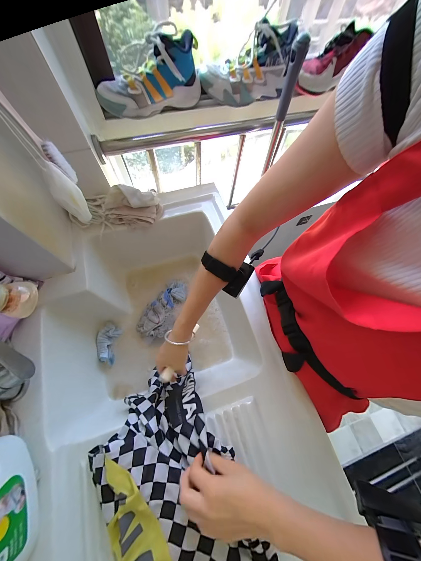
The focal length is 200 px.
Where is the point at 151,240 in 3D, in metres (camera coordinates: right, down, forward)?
(-0.172, -0.117, 0.573)

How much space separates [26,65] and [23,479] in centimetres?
61.4

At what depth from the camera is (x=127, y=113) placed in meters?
0.43

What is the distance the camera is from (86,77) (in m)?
0.40

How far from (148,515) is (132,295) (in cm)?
49.2

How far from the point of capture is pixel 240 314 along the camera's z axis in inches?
23.96

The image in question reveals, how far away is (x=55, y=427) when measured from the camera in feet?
1.23

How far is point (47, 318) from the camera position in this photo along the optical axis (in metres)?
0.43

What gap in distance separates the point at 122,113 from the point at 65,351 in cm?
55.7

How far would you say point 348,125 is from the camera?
0.17 metres

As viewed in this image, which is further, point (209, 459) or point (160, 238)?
point (160, 238)

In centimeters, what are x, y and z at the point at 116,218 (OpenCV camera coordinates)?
(-24.1, -15.9, 50.1)

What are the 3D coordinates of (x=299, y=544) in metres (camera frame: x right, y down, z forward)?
(0.102, 0.303, 0.225)

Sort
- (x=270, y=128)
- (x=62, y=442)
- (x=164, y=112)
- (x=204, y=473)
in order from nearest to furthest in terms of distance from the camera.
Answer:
(x=204, y=473), (x=62, y=442), (x=164, y=112), (x=270, y=128)

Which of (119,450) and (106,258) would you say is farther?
(106,258)

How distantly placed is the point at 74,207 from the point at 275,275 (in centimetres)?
41.4

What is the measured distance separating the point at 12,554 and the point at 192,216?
65.8 cm

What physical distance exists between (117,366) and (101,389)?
6.4cm

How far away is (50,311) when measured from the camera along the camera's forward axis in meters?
0.44

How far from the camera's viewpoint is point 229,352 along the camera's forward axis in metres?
0.58

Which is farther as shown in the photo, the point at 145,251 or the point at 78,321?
the point at 145,251

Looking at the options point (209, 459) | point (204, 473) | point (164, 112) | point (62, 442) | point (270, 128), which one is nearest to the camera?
point (204, 473)

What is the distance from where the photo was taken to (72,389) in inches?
17.55
